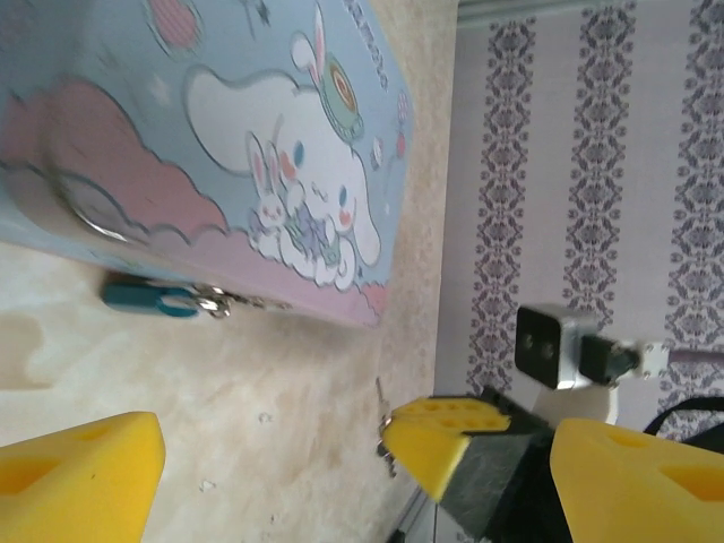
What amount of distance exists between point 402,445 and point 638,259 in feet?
1.870

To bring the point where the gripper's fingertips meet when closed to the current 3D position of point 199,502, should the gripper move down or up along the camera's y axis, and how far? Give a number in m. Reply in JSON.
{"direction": "down", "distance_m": 0.079}

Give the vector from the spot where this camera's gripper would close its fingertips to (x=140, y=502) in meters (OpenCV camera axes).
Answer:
(-0.042, 0.010, -0.008)

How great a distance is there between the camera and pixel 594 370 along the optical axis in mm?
221

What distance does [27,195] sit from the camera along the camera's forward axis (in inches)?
3.04

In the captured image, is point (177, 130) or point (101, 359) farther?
point (101, 359)

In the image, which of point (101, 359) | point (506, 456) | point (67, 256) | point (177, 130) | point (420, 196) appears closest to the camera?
point (177, 130)

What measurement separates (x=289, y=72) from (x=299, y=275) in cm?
6.3

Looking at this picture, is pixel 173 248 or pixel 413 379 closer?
pixel 173 248

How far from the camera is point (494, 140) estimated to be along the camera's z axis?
0.709 meters

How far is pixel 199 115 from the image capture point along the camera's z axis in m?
0.102

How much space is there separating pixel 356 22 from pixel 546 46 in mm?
636

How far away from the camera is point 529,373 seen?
256 millimetres

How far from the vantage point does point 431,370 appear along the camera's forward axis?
64.3cm

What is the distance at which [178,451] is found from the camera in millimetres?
204

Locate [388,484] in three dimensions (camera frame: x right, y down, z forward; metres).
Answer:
(0.038, 0.234, 0.496)

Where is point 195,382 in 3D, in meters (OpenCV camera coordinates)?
(-0.076, 0.051, 0.212)

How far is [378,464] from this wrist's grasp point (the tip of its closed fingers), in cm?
40.4

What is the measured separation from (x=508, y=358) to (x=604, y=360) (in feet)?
1.663

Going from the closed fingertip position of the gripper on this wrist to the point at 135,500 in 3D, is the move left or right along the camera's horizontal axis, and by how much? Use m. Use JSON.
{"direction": "left", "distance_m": 0.043}

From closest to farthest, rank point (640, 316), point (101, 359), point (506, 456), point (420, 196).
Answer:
point (101, 359)
point (506, 456)
point (420, 196)
point (640, 316)

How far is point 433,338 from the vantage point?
25.47 inches

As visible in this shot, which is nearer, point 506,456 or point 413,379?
point 506,456

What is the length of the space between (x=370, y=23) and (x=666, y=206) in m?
0.606

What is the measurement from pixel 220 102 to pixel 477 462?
0.186m

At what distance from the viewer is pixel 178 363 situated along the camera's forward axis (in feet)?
0.659

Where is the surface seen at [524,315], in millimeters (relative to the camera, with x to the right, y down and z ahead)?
(101, 24, 264)
